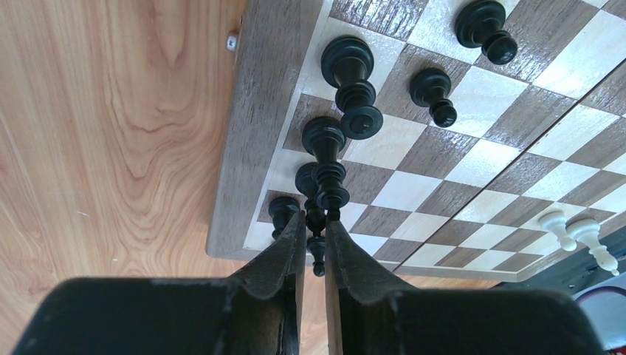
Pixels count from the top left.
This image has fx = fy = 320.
The approach depth from the fingertips to the small black pawn at [479, 25] is about 2.3 cm.
Lining my fingers up with the small black pawn at [479, 25] takes a sideways move of 5.3 cm to the right.
